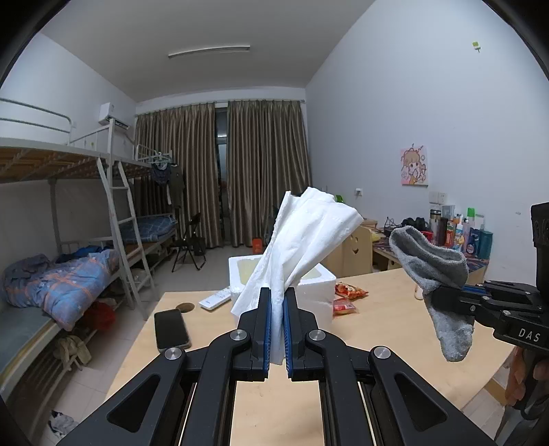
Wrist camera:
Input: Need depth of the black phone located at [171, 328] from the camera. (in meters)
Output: 0.424 meters
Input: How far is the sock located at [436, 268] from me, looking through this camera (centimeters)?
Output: 13.2 centimeters
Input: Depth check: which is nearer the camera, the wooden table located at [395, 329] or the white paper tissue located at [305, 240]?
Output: the white paper tissue
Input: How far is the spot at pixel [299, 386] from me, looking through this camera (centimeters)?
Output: 29.3 centimeters
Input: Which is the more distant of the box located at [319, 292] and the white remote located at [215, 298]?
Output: the white remote
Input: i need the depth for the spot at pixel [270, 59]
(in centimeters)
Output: 238.5 centimeters
